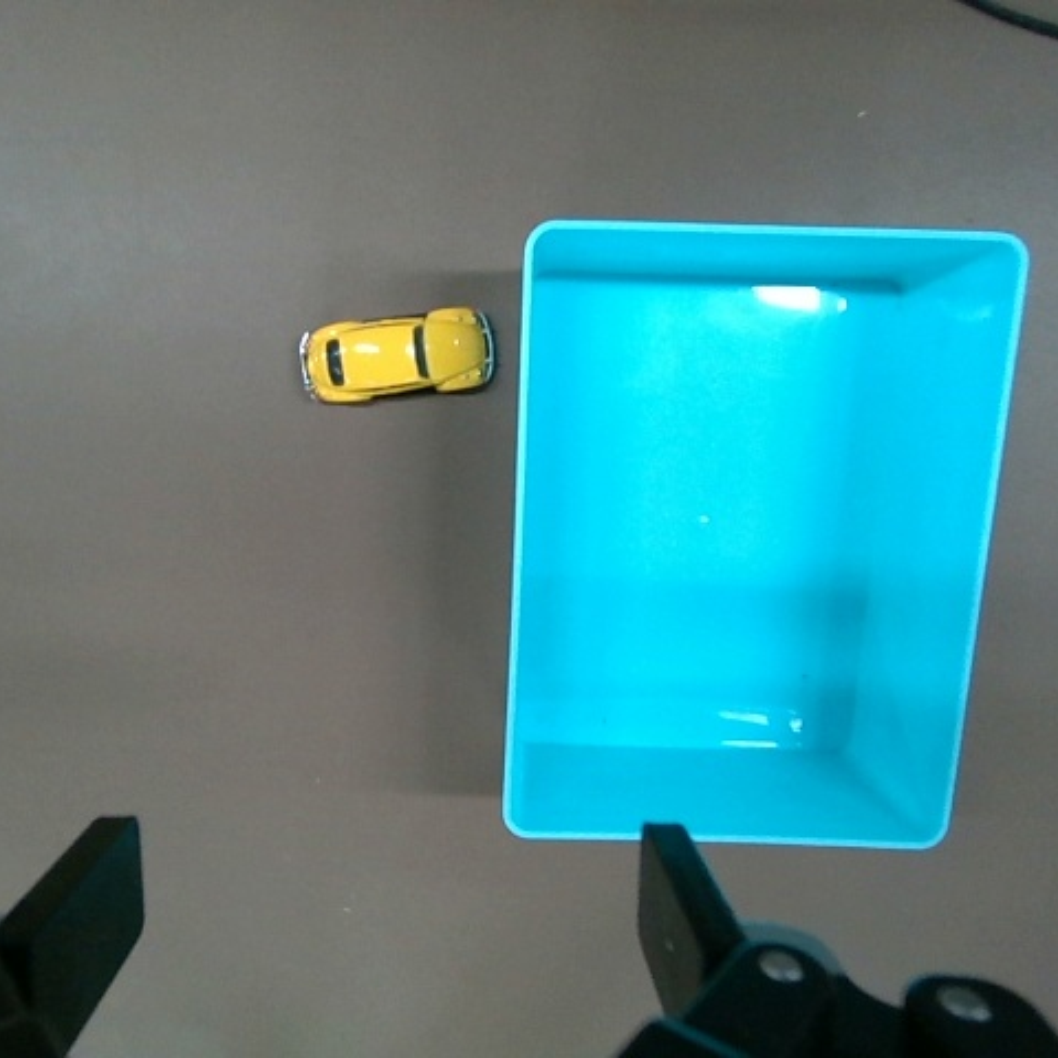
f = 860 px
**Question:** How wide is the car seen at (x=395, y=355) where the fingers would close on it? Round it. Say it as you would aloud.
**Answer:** Four centimetres.

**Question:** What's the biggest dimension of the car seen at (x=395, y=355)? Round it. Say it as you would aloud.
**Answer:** Eleven centimetres.

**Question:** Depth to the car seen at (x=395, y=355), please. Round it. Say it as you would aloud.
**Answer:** Forty-eight centimetres.

